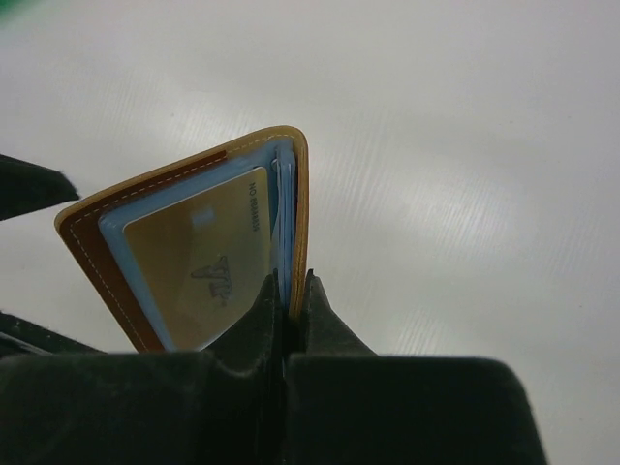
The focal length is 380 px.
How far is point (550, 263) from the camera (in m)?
0.354
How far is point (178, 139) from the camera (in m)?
0.382
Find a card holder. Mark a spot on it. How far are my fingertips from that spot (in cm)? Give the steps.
Where the fingertips would meet: at (297, 285), depth ≈ 14.9 cm
Card holder: at (139, 234), depth ≈ 13.0 cm
Forward = object depth - fingertip depth = 13.0 - 14.9 = -1.9 cm
Right of the fingertips ≈ -5.4 cm
Down from the fingertips ≈ -2.0 cm
Total distance = sqrt(forward^2 + right^2 + down^2) = sqrt((-1.9)^2 + (-5.4)^2 + (-2.0)^2) = 6.1 cm
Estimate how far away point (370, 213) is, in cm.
36.8
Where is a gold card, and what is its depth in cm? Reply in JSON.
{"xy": [199, 249], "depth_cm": 14.8}
